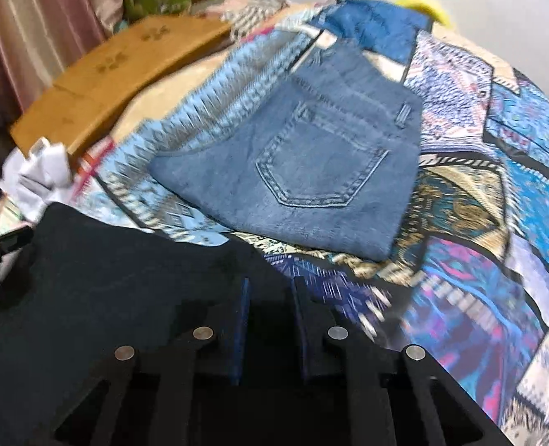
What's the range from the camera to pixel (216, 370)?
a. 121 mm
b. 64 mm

b

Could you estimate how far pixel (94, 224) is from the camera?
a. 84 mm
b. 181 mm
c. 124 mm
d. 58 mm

b

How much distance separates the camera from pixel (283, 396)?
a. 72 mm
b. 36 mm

a

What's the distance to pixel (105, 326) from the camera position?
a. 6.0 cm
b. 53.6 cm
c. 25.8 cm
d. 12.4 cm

d

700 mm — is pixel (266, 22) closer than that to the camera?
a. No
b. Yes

b

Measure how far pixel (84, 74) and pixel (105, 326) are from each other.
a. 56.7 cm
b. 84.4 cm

a

